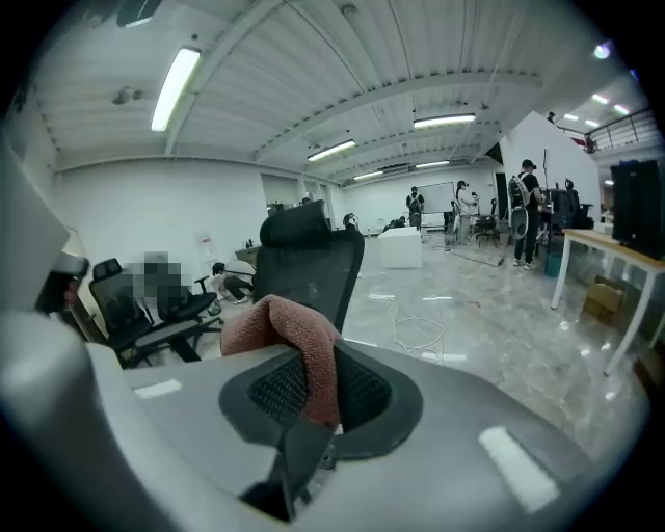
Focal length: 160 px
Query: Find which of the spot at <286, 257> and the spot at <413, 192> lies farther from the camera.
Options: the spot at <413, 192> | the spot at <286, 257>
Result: the spot at <413, 192>
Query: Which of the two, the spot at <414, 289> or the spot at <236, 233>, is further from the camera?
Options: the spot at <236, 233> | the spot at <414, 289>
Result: the spot at <236, 233>
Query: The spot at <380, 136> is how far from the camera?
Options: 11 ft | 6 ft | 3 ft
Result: 11 ft
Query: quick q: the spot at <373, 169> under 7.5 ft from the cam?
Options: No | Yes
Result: No
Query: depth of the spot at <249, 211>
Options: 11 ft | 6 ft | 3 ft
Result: 11 ft
